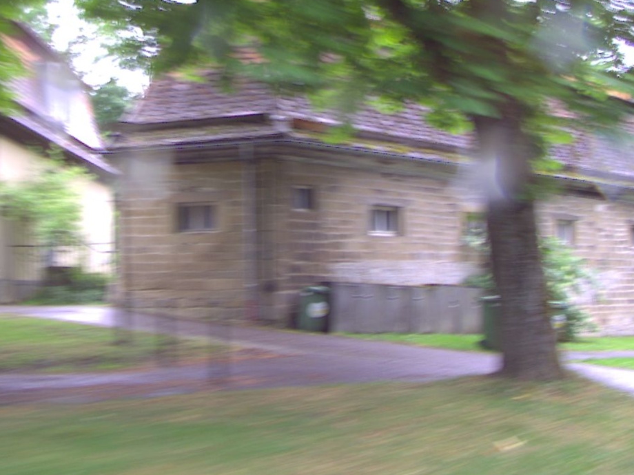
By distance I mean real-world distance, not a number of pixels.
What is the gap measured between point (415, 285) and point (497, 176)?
7.67 m

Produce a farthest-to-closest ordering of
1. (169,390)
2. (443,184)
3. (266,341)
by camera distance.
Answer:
1. (443,184)
2. (266,341)
3. (169,390)

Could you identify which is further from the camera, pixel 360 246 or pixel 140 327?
pixel 360 246

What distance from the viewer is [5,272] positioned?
604 inches

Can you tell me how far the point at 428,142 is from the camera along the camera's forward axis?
17151 mm

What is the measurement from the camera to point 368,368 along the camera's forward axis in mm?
9816

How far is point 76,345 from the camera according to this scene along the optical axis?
9.60 metres

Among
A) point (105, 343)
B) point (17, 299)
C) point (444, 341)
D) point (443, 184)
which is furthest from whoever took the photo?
point (443, 184)

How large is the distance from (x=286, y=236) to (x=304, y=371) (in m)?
5.77

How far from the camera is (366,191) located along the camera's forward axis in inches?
631

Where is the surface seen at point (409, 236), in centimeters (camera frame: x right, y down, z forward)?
(216, -1, 1684)

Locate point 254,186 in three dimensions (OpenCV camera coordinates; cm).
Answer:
(-134, -105, 1455)

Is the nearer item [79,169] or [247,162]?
[247,162]

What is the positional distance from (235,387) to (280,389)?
2.16ft

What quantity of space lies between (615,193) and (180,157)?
14340 millimetres

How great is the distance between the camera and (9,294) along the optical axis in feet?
50.2

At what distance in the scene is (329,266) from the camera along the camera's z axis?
1521cm

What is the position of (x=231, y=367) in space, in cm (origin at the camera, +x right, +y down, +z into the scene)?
(-113, 166, 887)

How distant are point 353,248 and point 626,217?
11436mm

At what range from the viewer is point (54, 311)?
12826 millimetres

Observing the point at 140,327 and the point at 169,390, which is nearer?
the point at 169,390

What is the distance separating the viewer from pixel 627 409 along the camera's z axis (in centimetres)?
728

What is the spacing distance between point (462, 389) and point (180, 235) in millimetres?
8578
